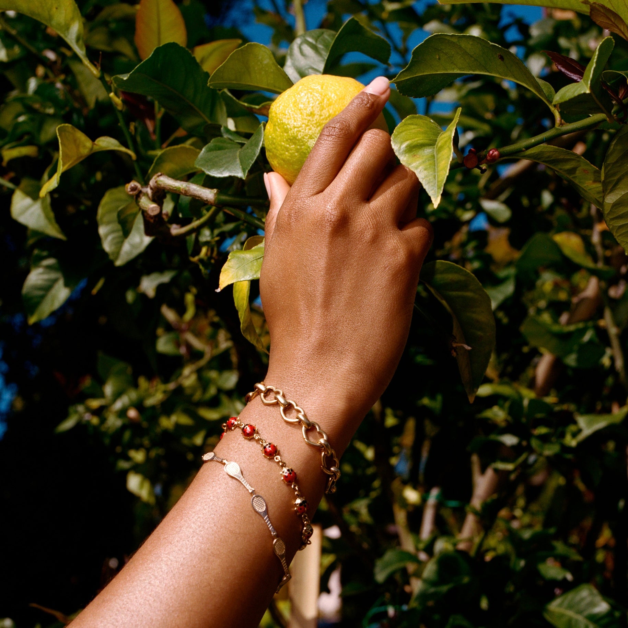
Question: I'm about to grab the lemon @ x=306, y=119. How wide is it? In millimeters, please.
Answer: 59 mm

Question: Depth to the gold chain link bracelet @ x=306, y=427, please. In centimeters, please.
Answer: 37.5 cm

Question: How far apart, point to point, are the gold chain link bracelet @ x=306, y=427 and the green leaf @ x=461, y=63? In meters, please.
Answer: 0.185 m

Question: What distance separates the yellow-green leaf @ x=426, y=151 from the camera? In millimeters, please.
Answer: 352 mm

